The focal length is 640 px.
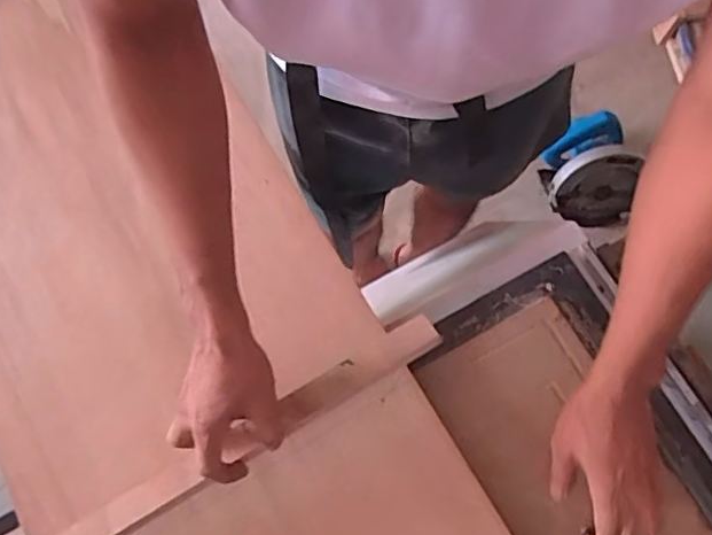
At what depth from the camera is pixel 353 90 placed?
1.986 feet

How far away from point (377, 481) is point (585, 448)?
0.648 feet

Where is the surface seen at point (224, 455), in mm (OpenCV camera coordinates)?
(-114, 162, 561)

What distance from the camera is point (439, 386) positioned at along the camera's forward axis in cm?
65.2

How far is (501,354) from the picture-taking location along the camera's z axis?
66.5 cm

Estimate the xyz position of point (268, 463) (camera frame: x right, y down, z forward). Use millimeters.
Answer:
(-83, 187, 622)

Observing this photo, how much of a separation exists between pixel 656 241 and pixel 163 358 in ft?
1.57

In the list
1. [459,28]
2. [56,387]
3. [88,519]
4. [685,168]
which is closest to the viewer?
[459,28]

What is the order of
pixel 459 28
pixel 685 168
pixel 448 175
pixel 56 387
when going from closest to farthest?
pixel 459 28
pixel 685 168
pixel 56 387
pixel 448 175

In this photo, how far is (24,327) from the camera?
68.3 cm

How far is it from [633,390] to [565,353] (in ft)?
0.45

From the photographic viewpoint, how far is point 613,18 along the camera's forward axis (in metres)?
0.34

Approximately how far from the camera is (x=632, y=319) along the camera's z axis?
50.0 centimetres

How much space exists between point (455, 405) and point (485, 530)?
0.385ft

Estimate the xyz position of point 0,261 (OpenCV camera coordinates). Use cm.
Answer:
(-38.6, -0.7, 70.5)

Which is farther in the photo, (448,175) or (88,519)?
(448,175)

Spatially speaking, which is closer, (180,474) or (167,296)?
(180,474)

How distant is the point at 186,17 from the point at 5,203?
0.42 metres

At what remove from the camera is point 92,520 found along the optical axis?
1.882 ft

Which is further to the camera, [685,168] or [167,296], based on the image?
[167,296]

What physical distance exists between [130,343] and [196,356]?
0.20 meters

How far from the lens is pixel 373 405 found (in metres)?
0.64

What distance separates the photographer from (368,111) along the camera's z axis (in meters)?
0.64
